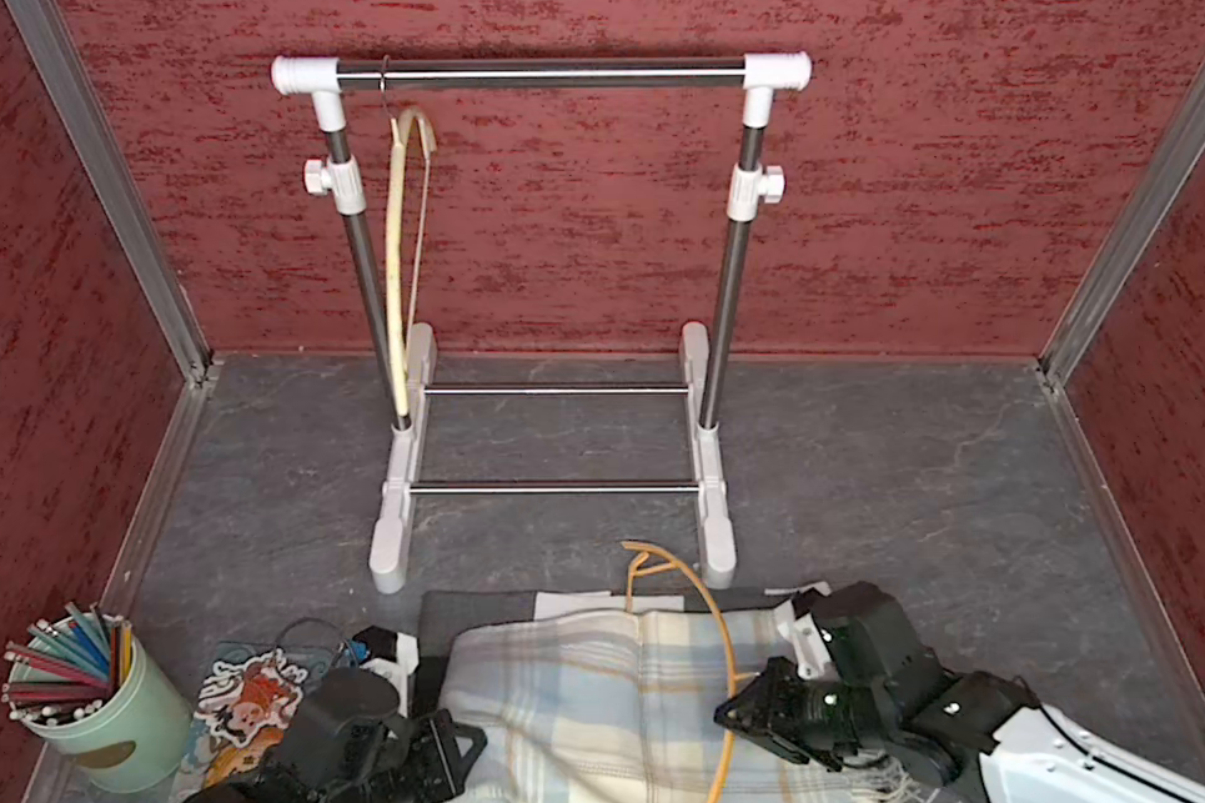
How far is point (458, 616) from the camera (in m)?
0.979
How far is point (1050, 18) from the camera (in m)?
0.911
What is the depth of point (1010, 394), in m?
1.202
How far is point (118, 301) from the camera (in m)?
1.082
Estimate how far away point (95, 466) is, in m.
1.035
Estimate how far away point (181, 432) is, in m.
1.206
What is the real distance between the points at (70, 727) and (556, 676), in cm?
41.6
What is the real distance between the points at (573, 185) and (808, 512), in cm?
47.6
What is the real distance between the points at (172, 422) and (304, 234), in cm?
33.1
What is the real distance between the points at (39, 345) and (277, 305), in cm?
32.7
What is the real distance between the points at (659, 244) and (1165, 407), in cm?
62.3
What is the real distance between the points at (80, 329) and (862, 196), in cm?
90.5
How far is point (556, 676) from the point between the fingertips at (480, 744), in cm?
11.3
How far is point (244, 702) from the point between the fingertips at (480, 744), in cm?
28.0
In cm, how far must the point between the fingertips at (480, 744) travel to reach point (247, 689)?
28.7
